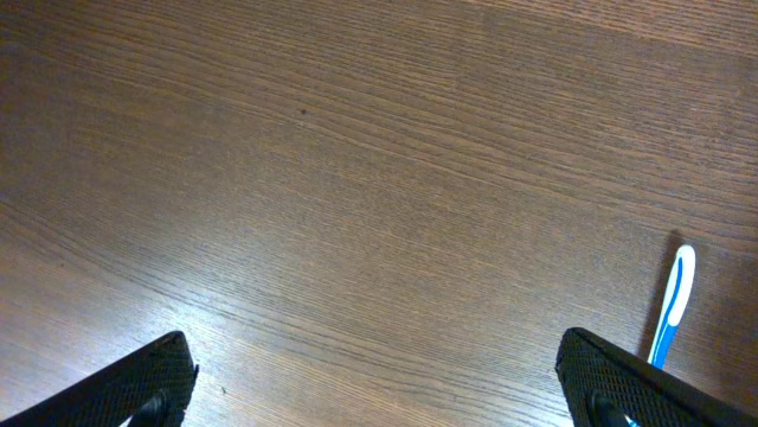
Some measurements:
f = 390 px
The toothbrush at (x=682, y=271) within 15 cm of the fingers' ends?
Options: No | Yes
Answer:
No
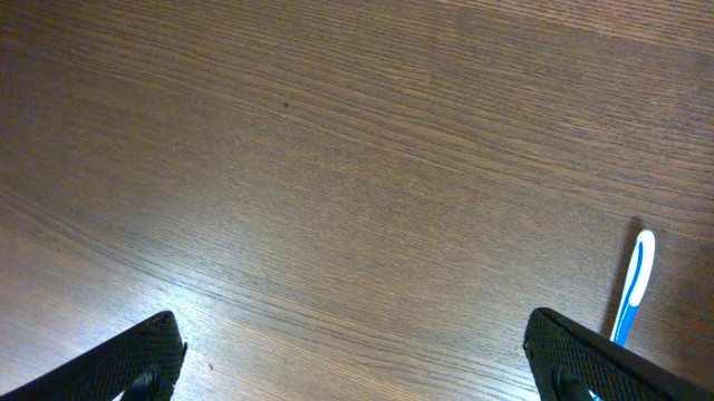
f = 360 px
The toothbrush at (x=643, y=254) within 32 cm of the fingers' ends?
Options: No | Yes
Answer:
Yes
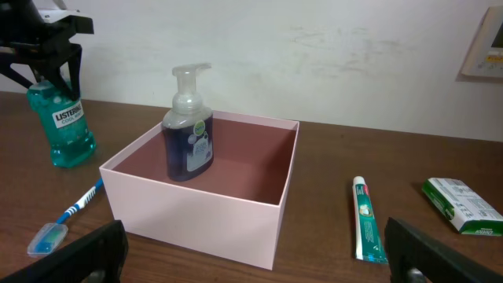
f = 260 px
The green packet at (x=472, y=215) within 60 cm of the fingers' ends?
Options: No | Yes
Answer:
Yes
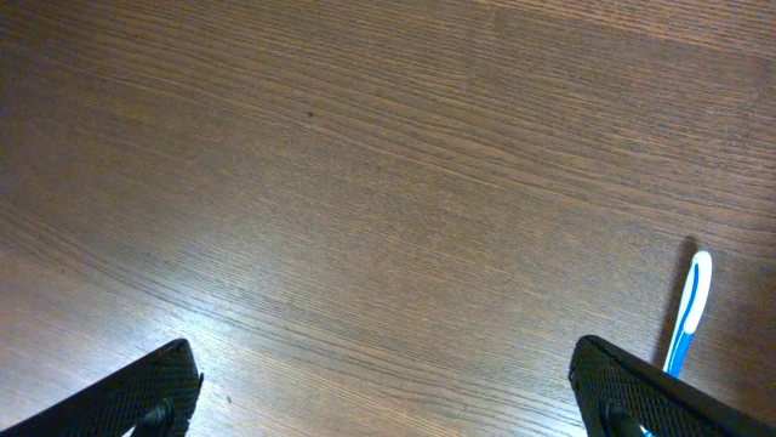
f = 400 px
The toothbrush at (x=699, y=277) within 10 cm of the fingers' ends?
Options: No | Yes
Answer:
No
